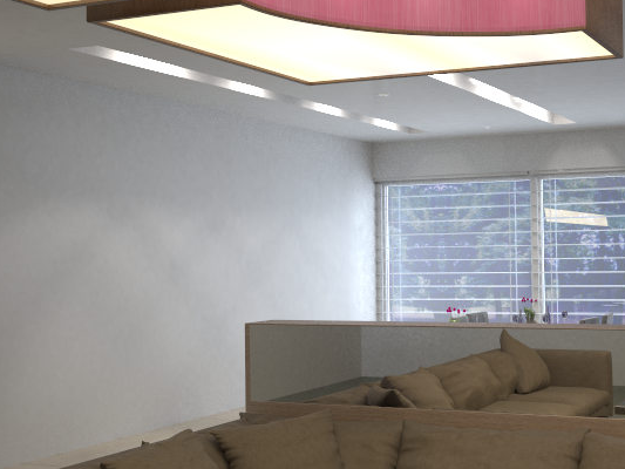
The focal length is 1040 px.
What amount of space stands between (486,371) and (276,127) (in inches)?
235

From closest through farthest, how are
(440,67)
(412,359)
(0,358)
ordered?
1. (440,67)
2. (412,359)
3. (0,358)

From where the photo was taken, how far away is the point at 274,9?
2.62 m

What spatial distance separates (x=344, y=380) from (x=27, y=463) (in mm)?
3363

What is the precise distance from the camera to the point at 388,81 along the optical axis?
7.26m

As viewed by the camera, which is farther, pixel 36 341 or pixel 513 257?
pixel 513 257

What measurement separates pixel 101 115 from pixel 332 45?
4.72 meters

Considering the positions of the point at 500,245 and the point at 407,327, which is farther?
the point at 500,245

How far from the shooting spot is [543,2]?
282cm

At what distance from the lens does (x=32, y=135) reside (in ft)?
22.7

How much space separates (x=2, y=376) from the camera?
668 cm

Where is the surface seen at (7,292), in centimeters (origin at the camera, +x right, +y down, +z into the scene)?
(-189, 36, 673)

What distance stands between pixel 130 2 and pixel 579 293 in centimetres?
837

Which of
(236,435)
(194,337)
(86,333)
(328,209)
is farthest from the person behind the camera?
(328,209)

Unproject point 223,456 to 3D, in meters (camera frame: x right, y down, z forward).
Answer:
(-0.31, 0.78, 3.69)

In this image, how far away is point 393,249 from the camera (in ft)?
37.2

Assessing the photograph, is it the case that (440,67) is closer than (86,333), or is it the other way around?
(440,67)

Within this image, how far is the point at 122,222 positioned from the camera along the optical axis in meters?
7.69

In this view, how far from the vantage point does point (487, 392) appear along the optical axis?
387 centimetres

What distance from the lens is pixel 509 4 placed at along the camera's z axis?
2.85m

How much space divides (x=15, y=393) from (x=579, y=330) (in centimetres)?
423

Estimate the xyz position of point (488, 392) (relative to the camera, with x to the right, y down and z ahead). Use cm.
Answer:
(66, 59, 386)

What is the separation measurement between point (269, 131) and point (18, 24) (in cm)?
410
